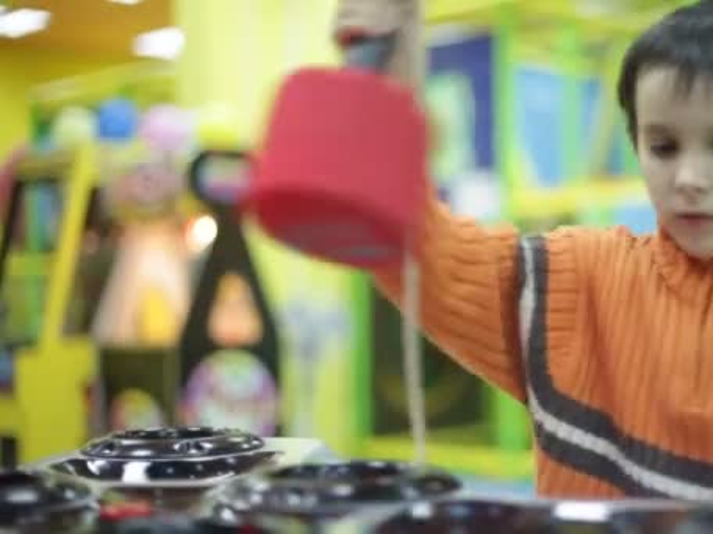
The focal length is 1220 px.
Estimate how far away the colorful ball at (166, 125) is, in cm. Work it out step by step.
Endpoints: (138, 129), (194, 129)
Actual span ≈ 13.1 cm
Span in pixels = 194 − 138 = 56 px
Depth = focal length × actual span ÷ span in pixels = 1220 × 13.1 ÷ 56 = 285.4 cm
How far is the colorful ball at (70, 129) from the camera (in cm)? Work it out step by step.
Endpoints: (50, 126), (97, 126)
Actual span ≈ 12.1 cm
Span in pixels = 97 − 50 = 47 px
Depth = focal length × actual span ÷ span in pixels = 1220 × 12.1 ÷ 47 = 314.1 cm
